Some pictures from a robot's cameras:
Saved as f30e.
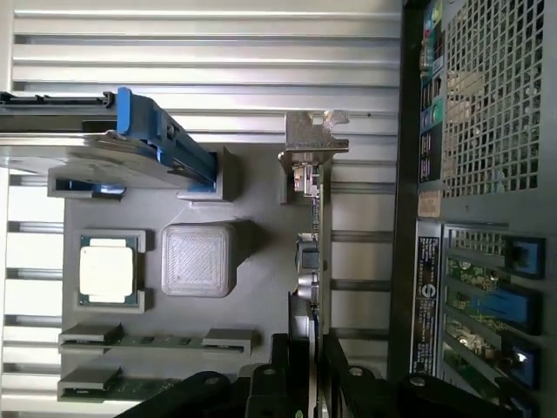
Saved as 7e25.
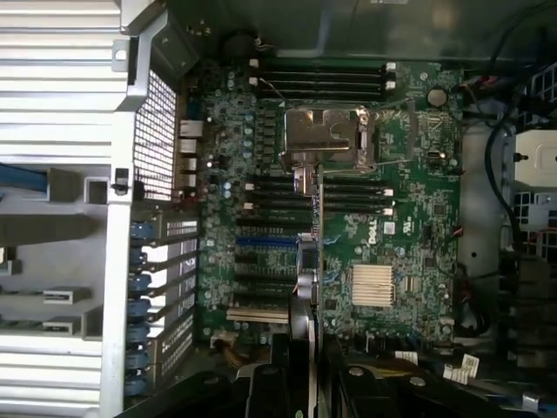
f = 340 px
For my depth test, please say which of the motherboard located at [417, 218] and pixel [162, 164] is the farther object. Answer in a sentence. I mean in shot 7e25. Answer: The motherboard located at [417, 218] is deeper.
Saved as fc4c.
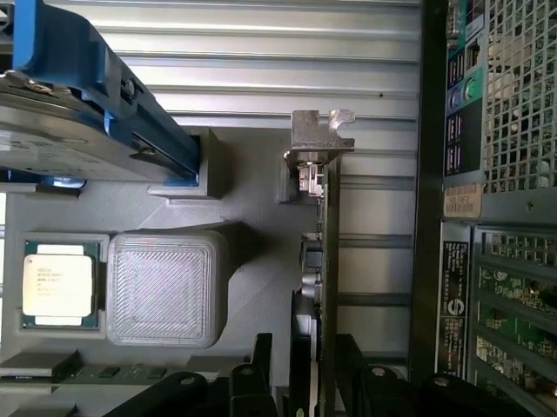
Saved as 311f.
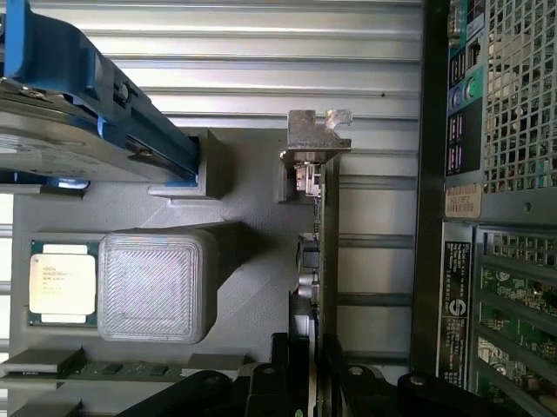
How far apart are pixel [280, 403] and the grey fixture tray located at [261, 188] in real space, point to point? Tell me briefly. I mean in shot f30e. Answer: Around 20.4 centimeters.
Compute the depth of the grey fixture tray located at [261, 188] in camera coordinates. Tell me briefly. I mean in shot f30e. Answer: 27.3 centimeters.
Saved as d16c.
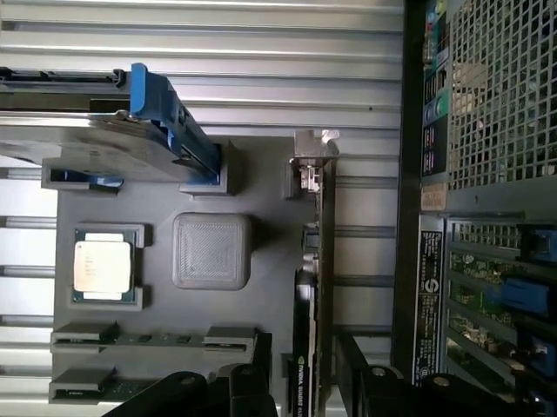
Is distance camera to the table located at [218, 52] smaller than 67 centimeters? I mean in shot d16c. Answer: Yes.
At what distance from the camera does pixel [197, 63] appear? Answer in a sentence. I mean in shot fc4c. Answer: It's about 23.1 centimeters away.
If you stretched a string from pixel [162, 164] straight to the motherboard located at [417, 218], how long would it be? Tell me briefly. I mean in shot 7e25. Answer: Best guess: 26.9 centimeters.
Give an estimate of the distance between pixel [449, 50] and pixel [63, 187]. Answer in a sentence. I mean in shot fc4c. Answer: They're about 25.3 centimeters apart.
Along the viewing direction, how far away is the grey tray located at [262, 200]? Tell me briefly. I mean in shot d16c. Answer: Depth: 26.7 centimeters.
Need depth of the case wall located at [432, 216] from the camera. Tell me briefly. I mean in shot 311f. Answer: 21.2 centimeters or so.
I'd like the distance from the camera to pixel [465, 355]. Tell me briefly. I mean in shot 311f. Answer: Maybe 20.8 centimeters.
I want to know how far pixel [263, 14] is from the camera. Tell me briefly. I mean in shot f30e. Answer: About 28.1 centimeters from the camera.
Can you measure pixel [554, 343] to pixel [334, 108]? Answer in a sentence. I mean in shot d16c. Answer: The distance is about 20.8 centimeters.
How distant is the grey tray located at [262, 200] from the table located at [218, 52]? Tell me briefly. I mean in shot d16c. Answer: Around 12.6 centimeters, point to point.
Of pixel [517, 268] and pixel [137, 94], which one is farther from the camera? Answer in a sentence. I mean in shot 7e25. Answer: Pixel [517, 268] sits farther back.
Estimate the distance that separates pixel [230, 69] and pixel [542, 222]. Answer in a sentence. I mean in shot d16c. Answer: My estimate is 23.4 centimeters.
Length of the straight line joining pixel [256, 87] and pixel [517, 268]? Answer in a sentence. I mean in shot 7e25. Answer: It comes to 33.5 centimeters.
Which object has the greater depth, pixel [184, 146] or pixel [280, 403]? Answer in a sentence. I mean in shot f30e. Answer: Pixel [184, 146] is further.
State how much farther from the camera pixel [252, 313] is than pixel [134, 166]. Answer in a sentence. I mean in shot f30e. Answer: Pixel [252, 313] is farther by 10.4 centimeters.
